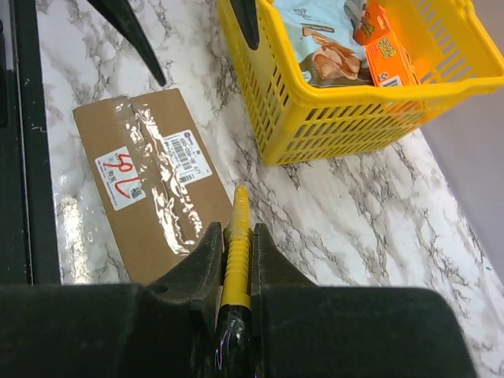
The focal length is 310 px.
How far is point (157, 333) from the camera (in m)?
0.047
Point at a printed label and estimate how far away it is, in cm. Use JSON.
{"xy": [116, 168], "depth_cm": 38.5}
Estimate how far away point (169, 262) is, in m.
0.356
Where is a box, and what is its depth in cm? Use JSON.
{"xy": [161, 190], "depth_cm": 38.7}
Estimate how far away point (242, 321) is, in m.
0.086
